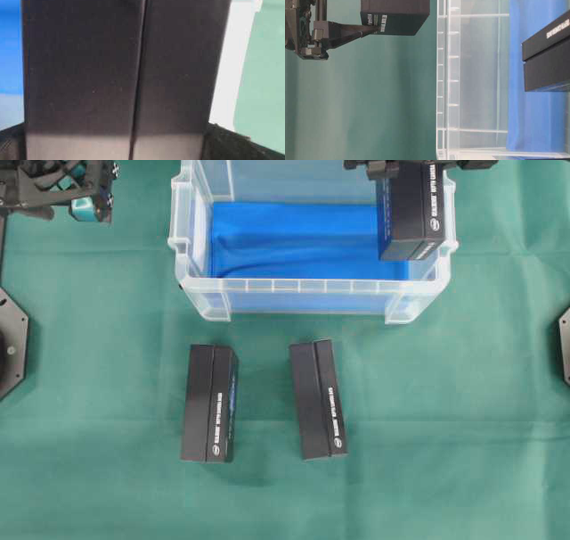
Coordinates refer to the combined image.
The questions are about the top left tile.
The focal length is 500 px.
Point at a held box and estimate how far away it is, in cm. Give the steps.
Location: (123, 119)
Edge pixels: (24, 104), (210, 104)
Span in the image = 210 - 24 = 186 px
Actual span: about 4.5 cm
Distance = focal length * actual span / span in the image = 500 * 4.5 / 186 = 12.1 cm
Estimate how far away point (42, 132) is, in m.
0.123
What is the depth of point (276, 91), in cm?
44.7
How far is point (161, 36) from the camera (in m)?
0.110
